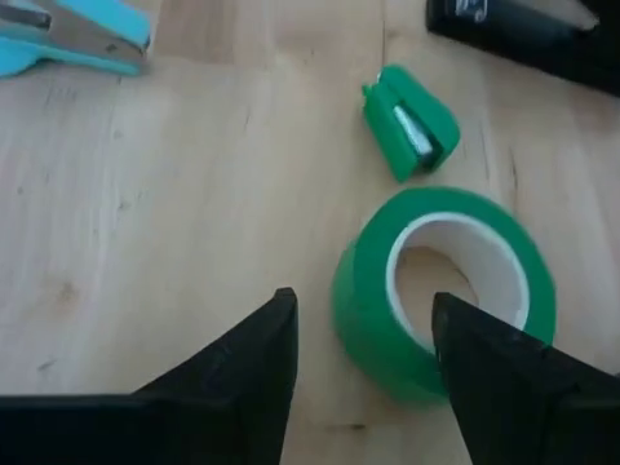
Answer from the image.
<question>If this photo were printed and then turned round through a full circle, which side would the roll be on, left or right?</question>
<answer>Right</answer>
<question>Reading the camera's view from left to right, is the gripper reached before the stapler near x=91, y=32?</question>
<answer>No</answer>
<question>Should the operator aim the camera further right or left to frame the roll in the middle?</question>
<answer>Right</answer>
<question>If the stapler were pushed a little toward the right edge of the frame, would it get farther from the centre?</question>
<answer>No</answer>
